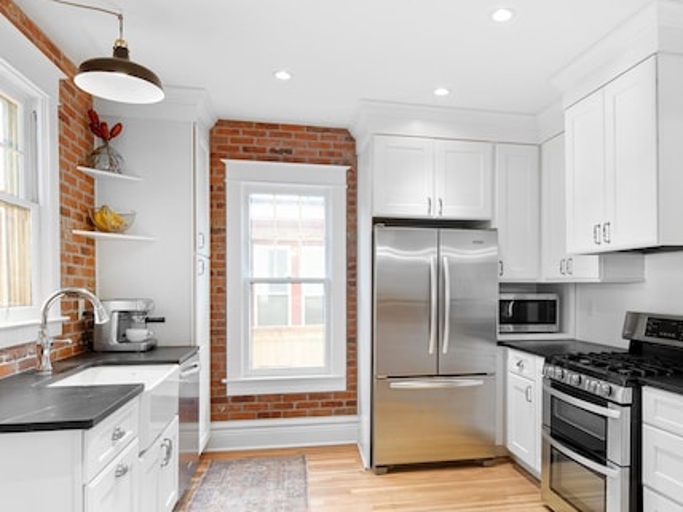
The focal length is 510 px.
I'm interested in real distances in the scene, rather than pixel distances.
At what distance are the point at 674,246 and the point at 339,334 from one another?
264cm

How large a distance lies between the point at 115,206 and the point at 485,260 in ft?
8.58

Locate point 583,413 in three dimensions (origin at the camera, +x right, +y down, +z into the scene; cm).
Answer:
(128, 83, 256)

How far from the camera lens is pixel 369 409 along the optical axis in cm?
373

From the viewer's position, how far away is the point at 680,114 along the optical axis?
238cm

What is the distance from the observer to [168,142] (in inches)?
145

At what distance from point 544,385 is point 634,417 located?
72cm

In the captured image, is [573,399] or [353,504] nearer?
[573,399]

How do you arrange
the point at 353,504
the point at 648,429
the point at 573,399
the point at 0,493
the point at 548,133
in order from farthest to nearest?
the point at 548,133
the point at 353,504
the point at 573,399
the point at 648,429
the point at 0,493

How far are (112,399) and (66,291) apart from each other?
866mm

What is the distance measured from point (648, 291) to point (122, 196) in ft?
11.6

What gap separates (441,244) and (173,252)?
1876 mm

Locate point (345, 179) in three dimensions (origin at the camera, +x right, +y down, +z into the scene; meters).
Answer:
(0.05, -0.64, 4.34)

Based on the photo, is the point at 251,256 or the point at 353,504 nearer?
the point at 353,504

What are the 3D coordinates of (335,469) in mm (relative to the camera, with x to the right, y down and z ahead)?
(-28, 1563, 3731)

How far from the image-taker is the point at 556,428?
9.29ft

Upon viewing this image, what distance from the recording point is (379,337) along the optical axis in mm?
3618

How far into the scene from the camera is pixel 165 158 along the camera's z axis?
368cm

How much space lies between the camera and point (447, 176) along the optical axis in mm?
3811

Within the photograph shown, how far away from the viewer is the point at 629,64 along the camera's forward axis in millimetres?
2545

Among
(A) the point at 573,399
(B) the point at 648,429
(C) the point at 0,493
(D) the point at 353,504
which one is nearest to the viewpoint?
(C) the point at 0,493

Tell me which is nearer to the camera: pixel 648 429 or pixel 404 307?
pixel 648 429

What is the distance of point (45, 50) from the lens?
2852 millimetres
